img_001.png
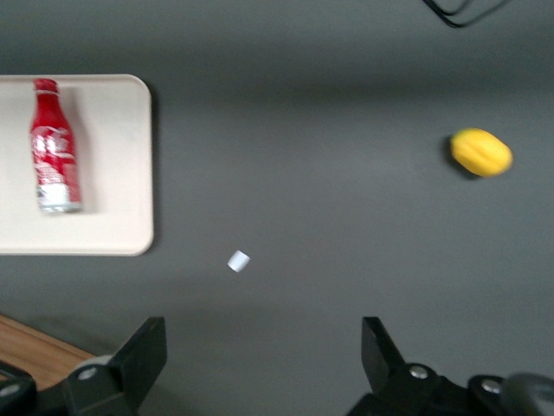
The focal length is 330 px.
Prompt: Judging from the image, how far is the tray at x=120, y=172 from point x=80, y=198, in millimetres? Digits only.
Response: 69

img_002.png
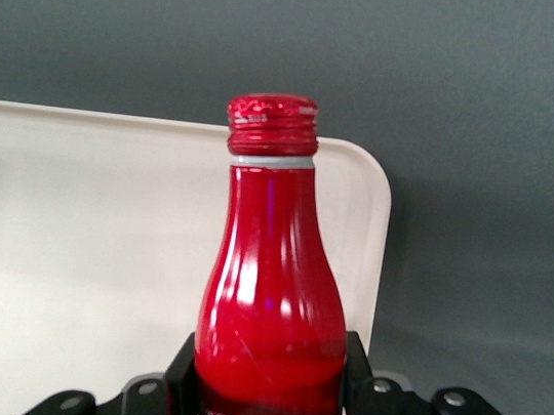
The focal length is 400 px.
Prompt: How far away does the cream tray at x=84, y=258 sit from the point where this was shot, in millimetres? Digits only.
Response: 260

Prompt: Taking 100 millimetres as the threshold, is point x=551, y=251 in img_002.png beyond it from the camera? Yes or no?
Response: Yes

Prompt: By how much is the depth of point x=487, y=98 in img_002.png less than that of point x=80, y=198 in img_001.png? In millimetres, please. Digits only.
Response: 273

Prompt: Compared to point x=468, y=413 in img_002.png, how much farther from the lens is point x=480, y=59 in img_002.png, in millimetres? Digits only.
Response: 133

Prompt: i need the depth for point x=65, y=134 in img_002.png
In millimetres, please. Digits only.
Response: 266

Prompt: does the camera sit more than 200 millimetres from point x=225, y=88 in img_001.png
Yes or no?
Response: Yes

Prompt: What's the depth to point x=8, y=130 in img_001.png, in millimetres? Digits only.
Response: 502

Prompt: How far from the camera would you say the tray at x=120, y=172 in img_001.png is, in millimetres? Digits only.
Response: 501

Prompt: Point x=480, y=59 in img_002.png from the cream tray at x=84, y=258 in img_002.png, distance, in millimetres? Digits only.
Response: 272

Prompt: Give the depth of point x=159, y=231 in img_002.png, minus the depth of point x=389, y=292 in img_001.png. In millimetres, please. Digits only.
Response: -252

